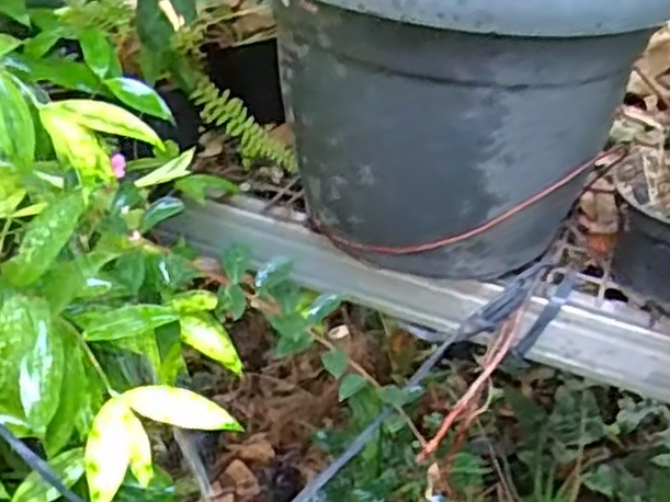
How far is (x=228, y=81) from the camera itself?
3.193 feet

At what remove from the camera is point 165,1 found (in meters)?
0.728

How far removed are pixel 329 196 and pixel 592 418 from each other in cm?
149.2

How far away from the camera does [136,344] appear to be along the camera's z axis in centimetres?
75.7

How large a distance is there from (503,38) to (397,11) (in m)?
0.078

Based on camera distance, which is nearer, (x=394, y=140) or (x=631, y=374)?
(x=394, y=140)

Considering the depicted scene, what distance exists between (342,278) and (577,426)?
4.641 ft

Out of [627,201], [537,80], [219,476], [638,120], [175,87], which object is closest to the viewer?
[537,80]

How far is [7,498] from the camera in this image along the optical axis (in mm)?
728

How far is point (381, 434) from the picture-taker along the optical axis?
158.6cm

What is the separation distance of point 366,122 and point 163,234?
1.040 feet

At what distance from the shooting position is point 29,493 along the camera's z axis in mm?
737

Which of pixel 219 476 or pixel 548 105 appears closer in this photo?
pixel 548 105

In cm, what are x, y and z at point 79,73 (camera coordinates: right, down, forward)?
(-22.7, -15.8, 74.3)

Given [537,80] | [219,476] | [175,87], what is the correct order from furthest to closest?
[219,476], [175,87], [537,80]

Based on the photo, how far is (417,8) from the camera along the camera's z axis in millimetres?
552

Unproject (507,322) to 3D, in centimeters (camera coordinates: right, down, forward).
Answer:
(16.0, 6.6, 74.4)

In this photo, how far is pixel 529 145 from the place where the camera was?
64.9cm

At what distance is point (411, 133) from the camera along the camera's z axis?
0.656 metres

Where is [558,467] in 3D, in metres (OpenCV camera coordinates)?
(0.494, 0.477, 1.762)

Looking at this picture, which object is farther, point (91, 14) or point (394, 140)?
point (91, 14)

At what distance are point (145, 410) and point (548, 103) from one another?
38.3 centimetres

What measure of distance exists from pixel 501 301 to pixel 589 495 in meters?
1.185
